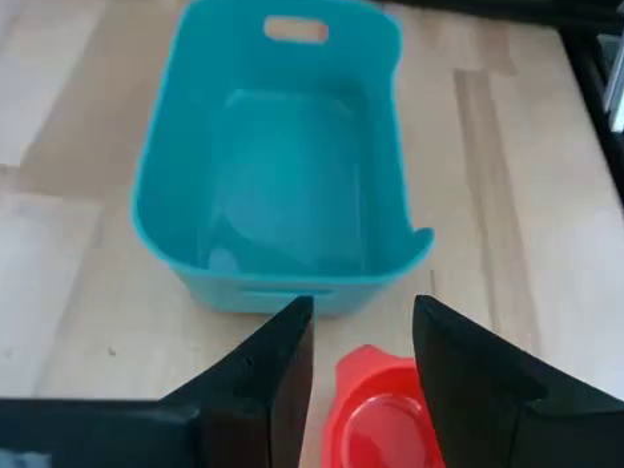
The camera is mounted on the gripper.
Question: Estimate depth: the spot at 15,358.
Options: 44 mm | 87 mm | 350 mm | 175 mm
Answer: 175 mm

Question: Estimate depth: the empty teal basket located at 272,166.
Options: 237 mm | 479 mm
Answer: 237 mm

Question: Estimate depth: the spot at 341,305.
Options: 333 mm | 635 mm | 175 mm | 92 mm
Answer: 175 mm

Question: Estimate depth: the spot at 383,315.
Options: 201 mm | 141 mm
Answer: 201 mm

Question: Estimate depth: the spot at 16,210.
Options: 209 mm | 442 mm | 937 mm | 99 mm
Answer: 209 mm

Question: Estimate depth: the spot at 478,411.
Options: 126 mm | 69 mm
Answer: 69 mm

